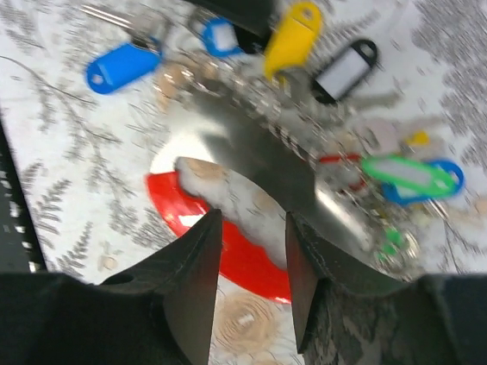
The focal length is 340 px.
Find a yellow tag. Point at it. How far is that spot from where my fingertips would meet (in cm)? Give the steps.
Where the fingertips would meet: pixel (253, 218), depth ≈ 14.9 cm
Yellow tag: pixel (295, 36), depth ≈ 19.0 cm
Forward = object depth - fingertip depth = 19.0 - 14.9 = 4.1 cm
Right of the fingertips ≈ 2.4 cm
Down from the fingertips ≈ -9.8 cm
Total distance = √(forward² + right² + down²) = √(4.1² + 2.4² + (-9.8)²) = 10.9 cm
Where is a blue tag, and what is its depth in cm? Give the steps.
Location: (127, 62)
Opposite edges: (88, 83), (149, 51)
Apparent size = √((149 - 88)² + (83 - 51)²) = 69 px
Physical size ≈ 4.2 cm
Distance = focal length × physical size / apparent size = 340 × 4.2 / 69 = 20.7 cm
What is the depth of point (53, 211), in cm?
20.4
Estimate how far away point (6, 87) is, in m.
0.199
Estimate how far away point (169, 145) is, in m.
0.201
